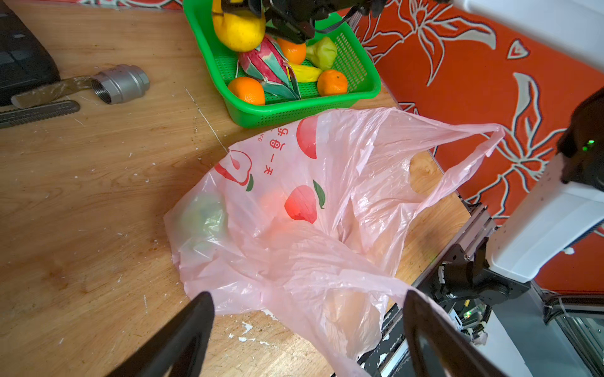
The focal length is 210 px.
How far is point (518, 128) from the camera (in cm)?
53.0
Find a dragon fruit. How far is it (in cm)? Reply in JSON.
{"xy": [267, 65], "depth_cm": 41.0}
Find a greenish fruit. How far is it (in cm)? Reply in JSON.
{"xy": [204, 215], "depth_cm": 25.1}
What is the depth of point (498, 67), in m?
0.525
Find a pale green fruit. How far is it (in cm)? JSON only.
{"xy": [323, 52], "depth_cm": 51.9}
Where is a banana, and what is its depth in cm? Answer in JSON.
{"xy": [302, 72], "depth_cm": 49.9}
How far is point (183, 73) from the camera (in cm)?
40.8
